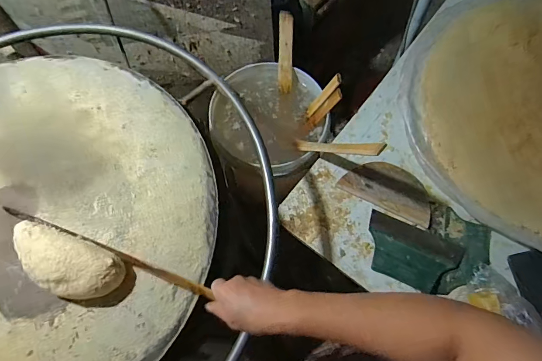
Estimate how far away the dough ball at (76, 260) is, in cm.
51.0
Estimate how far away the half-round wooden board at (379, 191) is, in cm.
77.7
